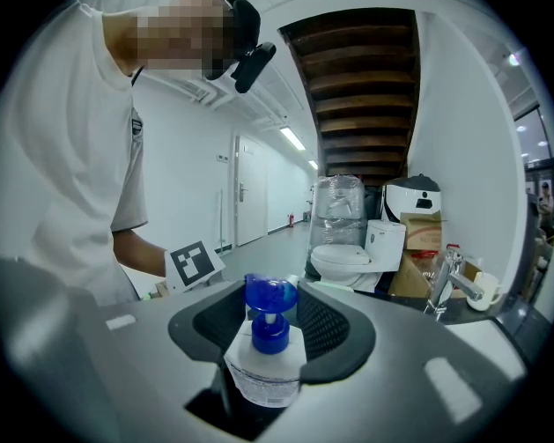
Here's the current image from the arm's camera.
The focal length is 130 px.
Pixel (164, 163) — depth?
1.13 m

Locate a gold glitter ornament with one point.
No gold glitter ornament visible

